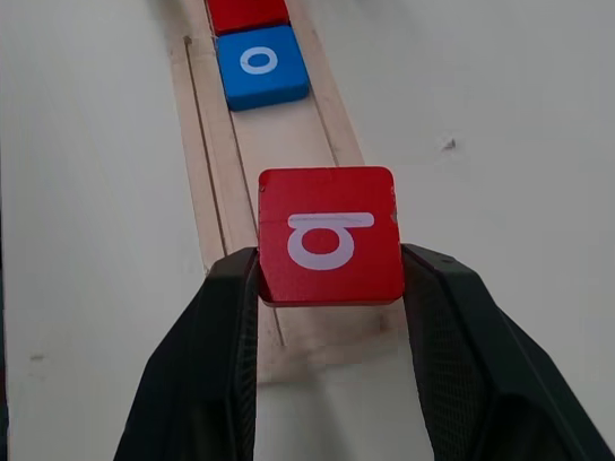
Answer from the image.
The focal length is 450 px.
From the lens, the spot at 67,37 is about 18 centimeters away.
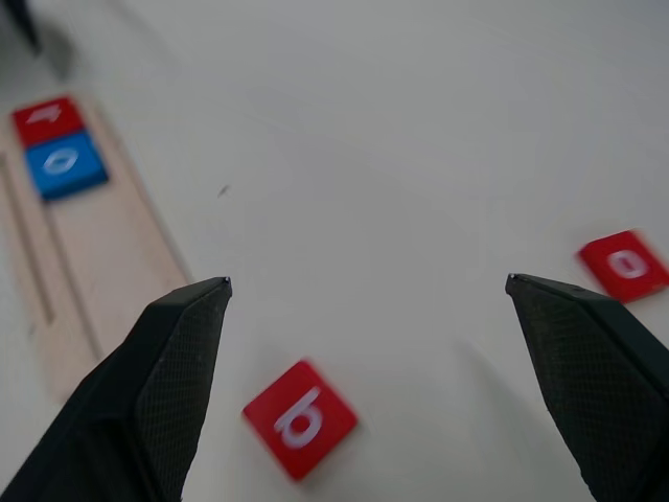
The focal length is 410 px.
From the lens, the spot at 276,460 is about 14 centimeters away.
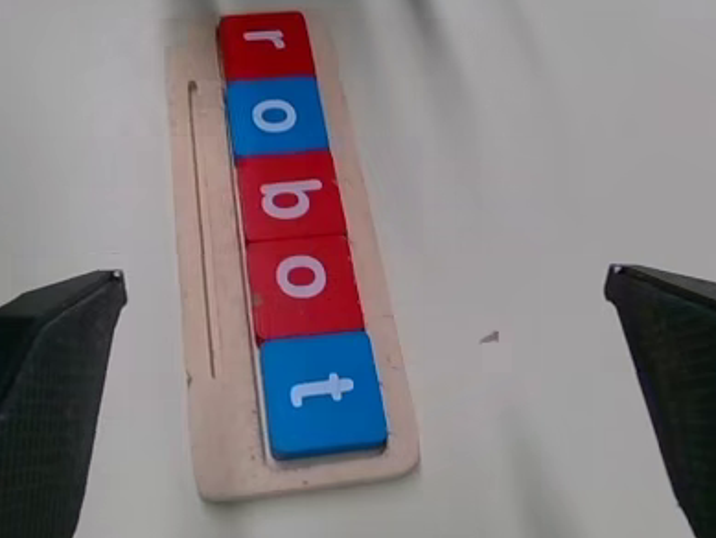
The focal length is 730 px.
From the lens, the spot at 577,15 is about 29 centimeters away.
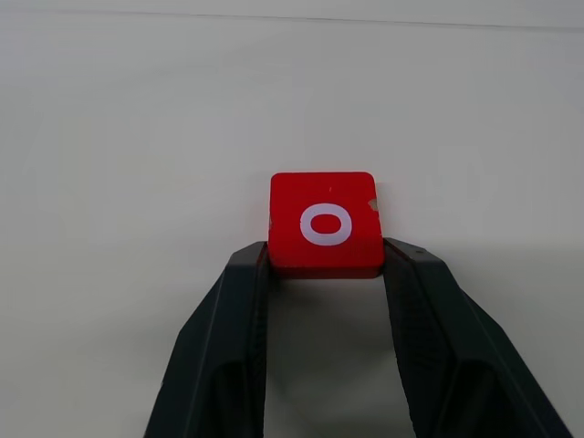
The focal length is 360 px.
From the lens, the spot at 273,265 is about 9 centimeters away.
